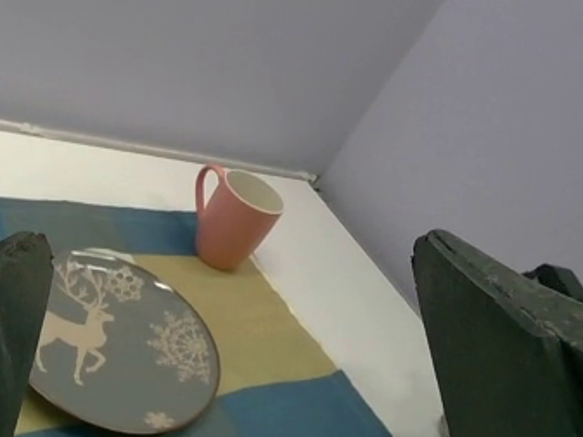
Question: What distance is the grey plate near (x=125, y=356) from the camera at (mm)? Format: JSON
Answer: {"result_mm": 603}

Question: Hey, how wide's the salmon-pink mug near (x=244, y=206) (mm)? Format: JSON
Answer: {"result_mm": 96}

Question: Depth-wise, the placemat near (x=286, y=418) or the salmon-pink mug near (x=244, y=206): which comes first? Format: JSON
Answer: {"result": "placemat"}

